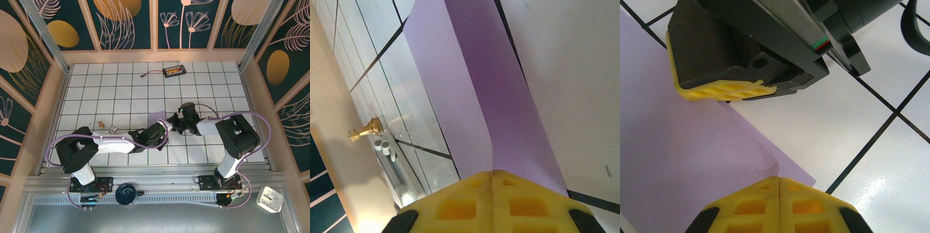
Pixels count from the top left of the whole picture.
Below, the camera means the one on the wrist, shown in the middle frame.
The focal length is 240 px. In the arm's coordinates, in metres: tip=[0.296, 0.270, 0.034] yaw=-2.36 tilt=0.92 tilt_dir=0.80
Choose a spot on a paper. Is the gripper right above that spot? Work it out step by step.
Paper: at (493, 85)
Where the gripper would land: (526, 162)
Offset right in the picture ≈ -0.021 m
Offset up in the picture ≈ 0.028 m
Picture right, in the arm's axes = (cos(yaw), sin(yaw)) = (cos(-2.36), sin(-2.36)) = (-0.710, -0.704)
Picture up, in the arm's axes = (-sin(yaw), cos(yaw)) = (0.704, -0.710)
Move = offset right * picture right + offset up * picture up = -0.021 * (-0.710, -0.704) + 0.028 * (0.704, -0.710) = (0.035, -0.005) m
Goal = tip + move = (0.296, 0.270) + (0.035, -0.005) = (0.331, 0.265) m
Distance to move = sqrt(0.035^2 + (-0.005)^2) = 0.035 m
Lined up (within 0.02 m)? 0.035 >= 0.02, so no
